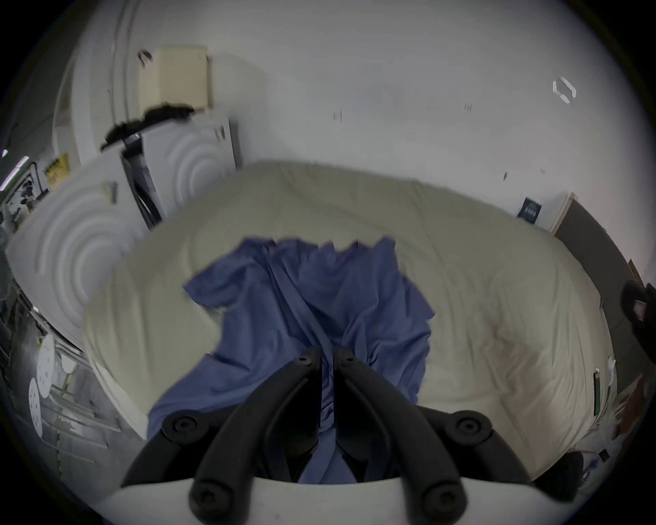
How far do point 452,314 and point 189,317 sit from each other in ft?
1.627

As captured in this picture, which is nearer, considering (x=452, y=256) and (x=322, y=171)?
(x=452, y=256)

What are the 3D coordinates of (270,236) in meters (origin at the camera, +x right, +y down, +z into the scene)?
(-0.139, -0.066, 0.455)

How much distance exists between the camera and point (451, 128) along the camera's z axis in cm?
68.1

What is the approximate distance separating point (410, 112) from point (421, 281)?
861 millimetres

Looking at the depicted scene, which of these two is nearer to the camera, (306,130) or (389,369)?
(389,369)

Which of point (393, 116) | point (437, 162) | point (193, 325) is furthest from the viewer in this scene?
point (437, 162)

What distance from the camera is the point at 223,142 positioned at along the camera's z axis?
83.6 centimetres

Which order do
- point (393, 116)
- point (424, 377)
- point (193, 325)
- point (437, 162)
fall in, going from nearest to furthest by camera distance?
point (424, 377)
point (193, 325)
point (393, 116)
point (437, 162)

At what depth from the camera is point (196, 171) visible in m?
0.722

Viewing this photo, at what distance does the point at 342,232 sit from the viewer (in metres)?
0.473

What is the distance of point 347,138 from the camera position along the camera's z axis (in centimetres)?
88.2

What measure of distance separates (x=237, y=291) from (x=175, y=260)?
0.751ft

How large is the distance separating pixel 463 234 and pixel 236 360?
67.3 cm

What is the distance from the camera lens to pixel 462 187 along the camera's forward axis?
2.820 ft

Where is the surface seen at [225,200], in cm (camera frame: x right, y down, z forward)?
(-35.6, -22.0, 59.3)

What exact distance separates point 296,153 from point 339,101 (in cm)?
38.5

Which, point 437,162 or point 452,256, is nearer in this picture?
point 452,256

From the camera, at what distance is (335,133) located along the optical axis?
2.882ft

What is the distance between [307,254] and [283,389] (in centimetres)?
33.5

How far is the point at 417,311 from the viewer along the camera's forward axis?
30.6cm

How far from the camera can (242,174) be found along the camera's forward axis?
2.523 ft

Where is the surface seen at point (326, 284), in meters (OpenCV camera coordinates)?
(-0.004, 0.038, 0.347)
